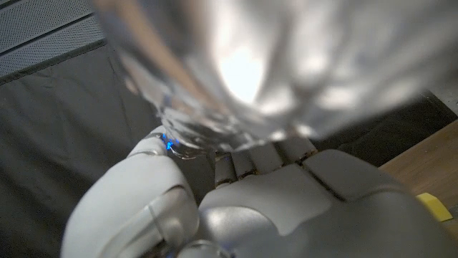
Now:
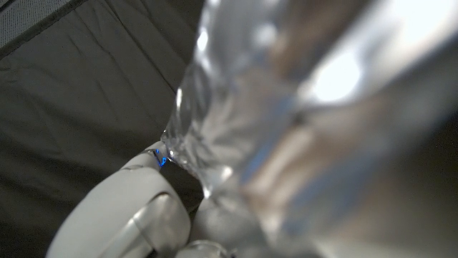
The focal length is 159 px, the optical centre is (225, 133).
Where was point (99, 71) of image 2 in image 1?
[125, 90]
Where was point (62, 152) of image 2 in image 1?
[69, 158]
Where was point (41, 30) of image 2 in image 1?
[86, 50]
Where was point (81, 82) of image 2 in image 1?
[106, 96]
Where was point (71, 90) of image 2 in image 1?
[95, 102]
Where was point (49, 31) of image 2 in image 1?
[93, 52]
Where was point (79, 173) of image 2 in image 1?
[78, 183]
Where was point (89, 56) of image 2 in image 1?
[120, 76]
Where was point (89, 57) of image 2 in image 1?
[119, 77]
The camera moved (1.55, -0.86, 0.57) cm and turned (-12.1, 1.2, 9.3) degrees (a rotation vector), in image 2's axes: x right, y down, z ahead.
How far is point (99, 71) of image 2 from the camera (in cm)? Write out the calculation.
In image 1: (125, 90)
Lens distortion: small, but non-square pixels can throw off triangulation
Depth by eye ~ 52.5 cm
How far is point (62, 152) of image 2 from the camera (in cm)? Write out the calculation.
In image 1: (69, 158)
Lens distortion: small
Without the rotation = (69, 158) rotated by (12.1, -1.2, -9.3) degrees = (70, 149)
Parallax in x = 70 - 62 = 8 px, too small to triangulate
Depth by eye ~ 51.0 cm
